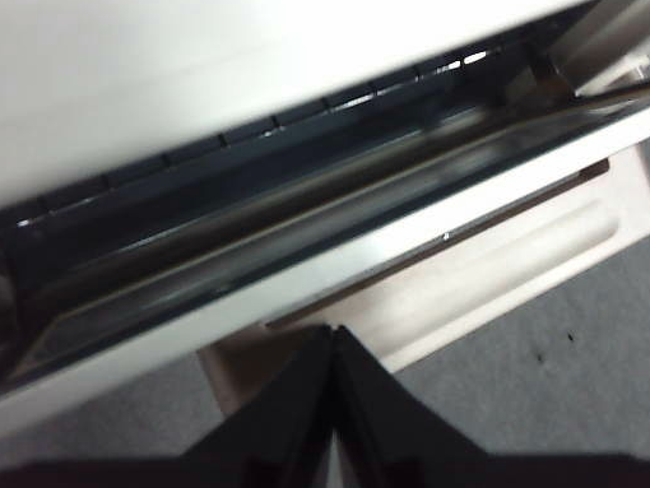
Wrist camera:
Of the two, point (x=453, y=119) and point (x=238, y=50), which is closest to the camera?
point (x=238, y=50)
Measure how far point (x=357, y=391) and point (x=648, y=449) are from each other. (in m) Leave out the unit.
0.324
Could you work out the distance between point (x=238, y=50) and point (x=453, y=119), in m? Leave out the unit.
0.158
how far away is point (x=238, y=274) from the camera in this shot
(in m) Leave out the unit.
0.125
I need to know: is point (x=358, y=418) over 0.14 meters from the camera? Return a boolean.
false
